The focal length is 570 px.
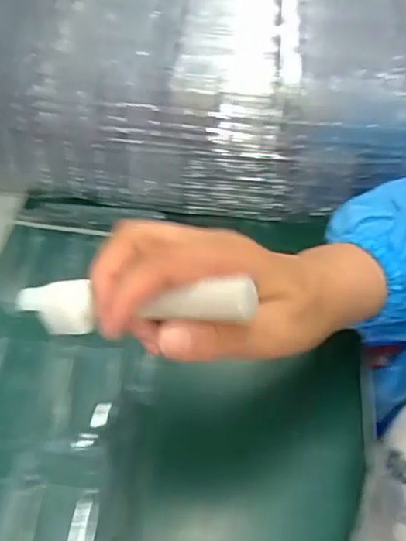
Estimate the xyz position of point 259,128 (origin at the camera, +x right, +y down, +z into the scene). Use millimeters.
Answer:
(41, -106, 419)

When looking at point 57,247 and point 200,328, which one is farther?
point 57,247

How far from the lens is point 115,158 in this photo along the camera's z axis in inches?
18.30

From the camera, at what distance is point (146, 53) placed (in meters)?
0.444

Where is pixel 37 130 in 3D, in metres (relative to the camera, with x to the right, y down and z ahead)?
(-0.132, -0.113, 0.444)

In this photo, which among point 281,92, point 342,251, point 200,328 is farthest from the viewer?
point 281,92

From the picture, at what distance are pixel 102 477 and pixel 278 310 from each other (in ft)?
0.567

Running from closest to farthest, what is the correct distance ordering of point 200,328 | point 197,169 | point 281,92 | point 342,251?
1. point 200,328
2. point 342,251
3. point 281,92
4. point 197,169

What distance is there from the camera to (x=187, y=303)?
0.910 ft

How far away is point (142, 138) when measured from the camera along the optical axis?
43.6 centimetres

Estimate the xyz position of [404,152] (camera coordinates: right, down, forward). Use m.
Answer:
(0.150, -0.090, 0.430)

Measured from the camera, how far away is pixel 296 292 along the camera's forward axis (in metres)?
0.290

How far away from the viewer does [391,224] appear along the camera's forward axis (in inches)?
14.48

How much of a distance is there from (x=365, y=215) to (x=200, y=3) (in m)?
0.244

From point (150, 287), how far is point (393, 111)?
0.246 m

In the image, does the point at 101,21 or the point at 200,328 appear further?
the point at 101,21

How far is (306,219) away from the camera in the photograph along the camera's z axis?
19.82 inches

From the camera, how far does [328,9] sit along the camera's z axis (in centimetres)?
47.7

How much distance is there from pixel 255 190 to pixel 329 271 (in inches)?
6.67

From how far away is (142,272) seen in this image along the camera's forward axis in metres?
0.274

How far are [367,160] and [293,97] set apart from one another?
83 millimetres

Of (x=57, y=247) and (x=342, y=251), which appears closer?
(x=342, y=251)

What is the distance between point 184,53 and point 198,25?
35mm
